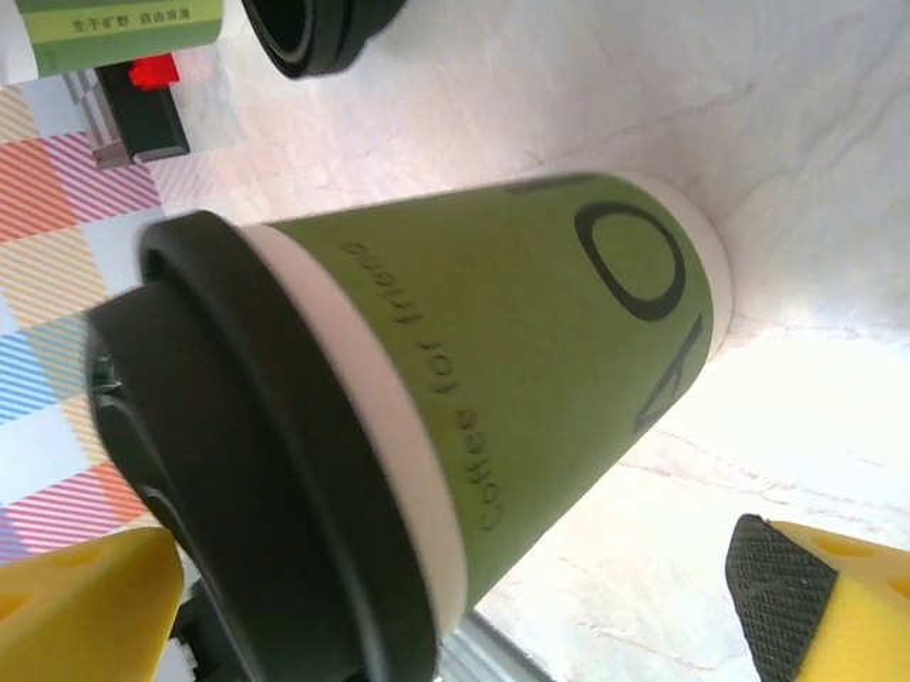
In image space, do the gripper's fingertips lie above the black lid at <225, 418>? No.
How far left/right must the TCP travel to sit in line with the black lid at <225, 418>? Best guess: 0.028 meters left.
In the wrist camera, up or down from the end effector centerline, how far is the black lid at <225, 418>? It's 0.035 meters up.
